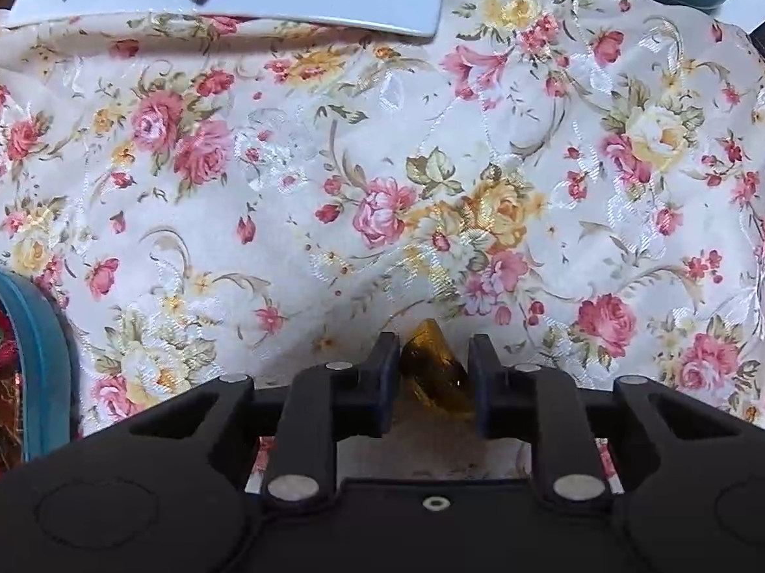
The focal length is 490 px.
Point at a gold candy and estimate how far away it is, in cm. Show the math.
Position in the image: (431, 369)
Opposite edges: (412, 336), (461, 417)
Apparent size = √((461 − 412)² + (417 − 336)²) = 95 px
True size ≈ 3.2 cm
Depth = focal length × true size / apparent size = 490 × 3.2 / 95 = 16.5 cm
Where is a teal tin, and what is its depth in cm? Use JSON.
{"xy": [45, 358], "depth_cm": 12.7}
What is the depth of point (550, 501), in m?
0.057
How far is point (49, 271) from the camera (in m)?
0.154
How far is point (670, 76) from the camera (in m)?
0.195
